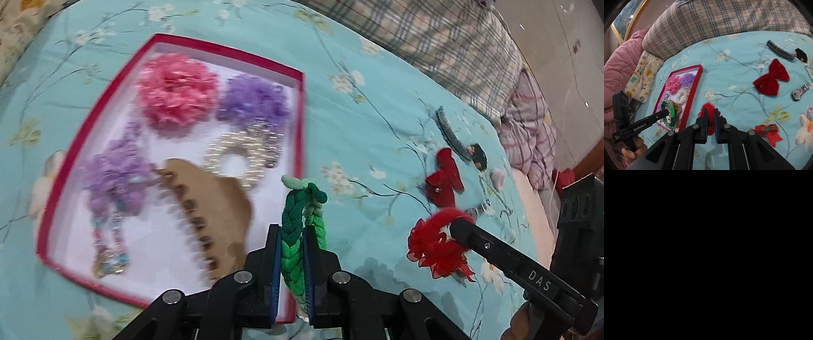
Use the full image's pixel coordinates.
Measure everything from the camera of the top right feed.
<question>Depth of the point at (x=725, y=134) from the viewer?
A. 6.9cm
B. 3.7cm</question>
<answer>A</answer>
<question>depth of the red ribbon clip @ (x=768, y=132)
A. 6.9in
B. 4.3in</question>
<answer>B</answer>
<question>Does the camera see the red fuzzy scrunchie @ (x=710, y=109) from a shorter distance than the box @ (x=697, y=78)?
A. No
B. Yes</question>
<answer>B</answer>
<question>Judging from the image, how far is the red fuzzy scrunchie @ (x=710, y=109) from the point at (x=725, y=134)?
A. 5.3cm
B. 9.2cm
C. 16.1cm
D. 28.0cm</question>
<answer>A</answer>
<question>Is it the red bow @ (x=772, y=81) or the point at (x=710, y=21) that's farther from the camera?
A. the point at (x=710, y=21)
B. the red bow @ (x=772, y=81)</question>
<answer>A</answer>
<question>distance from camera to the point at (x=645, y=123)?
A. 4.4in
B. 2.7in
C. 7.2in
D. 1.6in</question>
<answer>A</answer>
